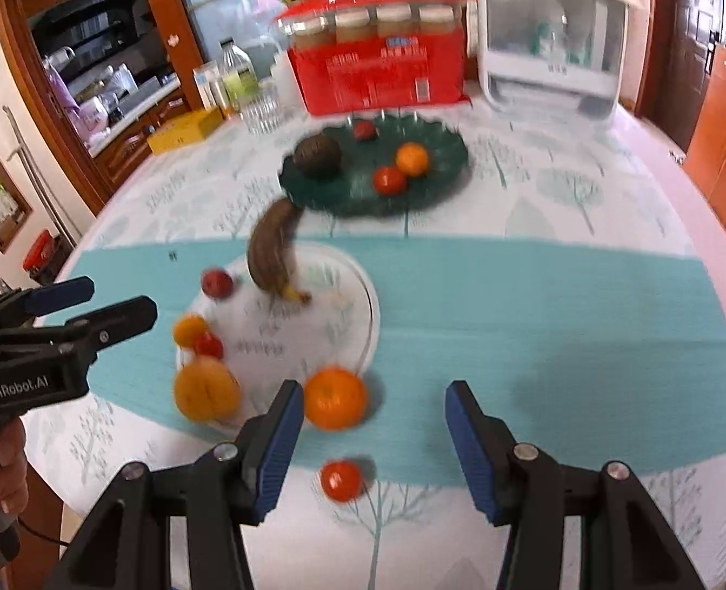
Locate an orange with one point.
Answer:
(335, 397)

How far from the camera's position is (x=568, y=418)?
0.646ft

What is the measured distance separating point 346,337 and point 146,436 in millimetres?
217

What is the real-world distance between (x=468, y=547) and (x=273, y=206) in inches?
14.30

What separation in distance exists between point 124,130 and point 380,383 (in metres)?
1.74

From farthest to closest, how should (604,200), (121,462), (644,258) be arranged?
(604,200) > (644,258) > (121,462)

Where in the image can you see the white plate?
[341,276]

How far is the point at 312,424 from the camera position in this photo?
0.23m

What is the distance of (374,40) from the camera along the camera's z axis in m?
0.41

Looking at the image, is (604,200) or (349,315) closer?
(349,315)

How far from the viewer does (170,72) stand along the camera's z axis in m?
1.50

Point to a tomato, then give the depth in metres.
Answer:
[341, 479], 0.183 metres

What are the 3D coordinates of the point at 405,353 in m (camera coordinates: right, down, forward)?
(0.033, 0.046, 0.255)

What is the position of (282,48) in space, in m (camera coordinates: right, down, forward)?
(-0.167, -0.500, 0.522)

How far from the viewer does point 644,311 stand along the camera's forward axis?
8.98 inches

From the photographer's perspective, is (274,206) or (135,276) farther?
(135,276)

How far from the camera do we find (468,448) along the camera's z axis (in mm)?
88

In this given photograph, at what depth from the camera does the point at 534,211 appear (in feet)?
1.06

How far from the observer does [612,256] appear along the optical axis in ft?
0.89

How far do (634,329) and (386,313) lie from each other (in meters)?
0.23
